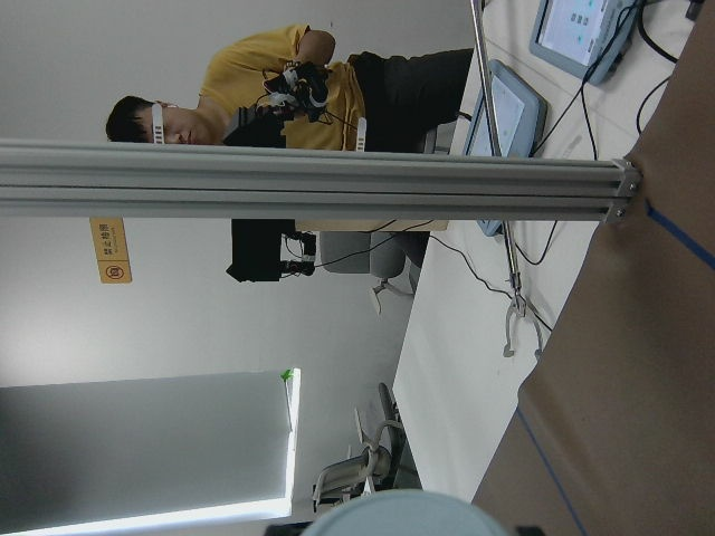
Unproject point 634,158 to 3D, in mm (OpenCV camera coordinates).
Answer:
(302, -119, 566)

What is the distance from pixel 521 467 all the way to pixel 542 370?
18.0 cm

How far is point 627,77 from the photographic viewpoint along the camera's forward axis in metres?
0.721

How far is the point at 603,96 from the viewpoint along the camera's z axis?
769 mm

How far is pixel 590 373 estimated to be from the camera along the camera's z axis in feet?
2.140

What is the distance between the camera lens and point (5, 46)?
2.014 m

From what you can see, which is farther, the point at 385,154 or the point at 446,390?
the point at 446,390

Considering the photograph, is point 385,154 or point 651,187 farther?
point 651,187

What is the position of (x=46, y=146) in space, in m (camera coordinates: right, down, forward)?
(-0.262, -0.100, 0.431)

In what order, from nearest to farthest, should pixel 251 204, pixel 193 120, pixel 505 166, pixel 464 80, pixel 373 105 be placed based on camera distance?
pixel 251 204
pixel 505 166
pixel 464 80
pixel 193 120
pixel 373 105

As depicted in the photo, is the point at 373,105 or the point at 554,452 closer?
the point at 554,452

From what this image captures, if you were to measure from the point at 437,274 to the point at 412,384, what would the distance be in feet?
1.376

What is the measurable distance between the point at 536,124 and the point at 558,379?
44.5cm

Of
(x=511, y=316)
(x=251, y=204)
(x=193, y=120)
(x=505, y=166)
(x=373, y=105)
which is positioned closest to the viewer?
(x=251, y=204)

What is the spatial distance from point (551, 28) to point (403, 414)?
1.247 meters

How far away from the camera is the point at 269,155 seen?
472 millimetres

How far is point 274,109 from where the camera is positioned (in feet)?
3.687

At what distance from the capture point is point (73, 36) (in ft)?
6.697

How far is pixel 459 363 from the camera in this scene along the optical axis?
1.282m

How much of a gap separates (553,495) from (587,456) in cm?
11.2

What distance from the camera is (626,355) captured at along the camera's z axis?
1.942 feet

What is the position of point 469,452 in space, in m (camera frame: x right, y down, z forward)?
(0.265, 0.446, 1.235)

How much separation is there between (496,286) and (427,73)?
655 mm
